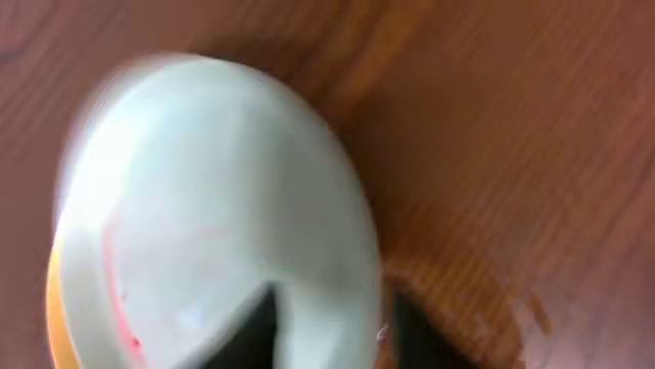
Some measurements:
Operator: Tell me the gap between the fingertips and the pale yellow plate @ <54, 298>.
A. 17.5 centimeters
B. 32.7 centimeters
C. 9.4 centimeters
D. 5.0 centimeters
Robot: A
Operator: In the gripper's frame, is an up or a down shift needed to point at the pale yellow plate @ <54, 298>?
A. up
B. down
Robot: B
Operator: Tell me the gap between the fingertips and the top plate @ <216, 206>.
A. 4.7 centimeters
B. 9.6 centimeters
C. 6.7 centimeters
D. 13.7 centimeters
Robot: B
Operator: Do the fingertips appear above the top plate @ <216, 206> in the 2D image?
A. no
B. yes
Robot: A
